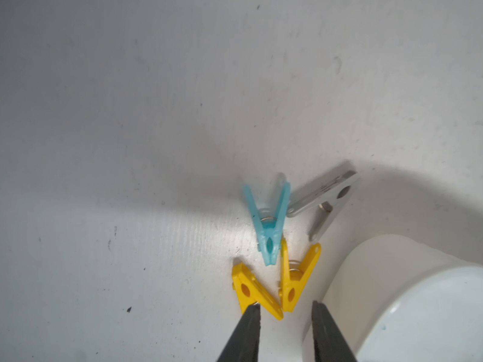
wrist image vertical delta from the gripper axis to the light blue clothespin at column 267, row 227: 2 millimeters up
the yellow clothespin at column 251, row 292 L-R distance from jaws: 15 millimeters left
lateral correction for the light blue clothespin at column 267, row 227: 2 millimeters left
measured depth of the light blue clothespin at column 267, row 227: 142 millimeters
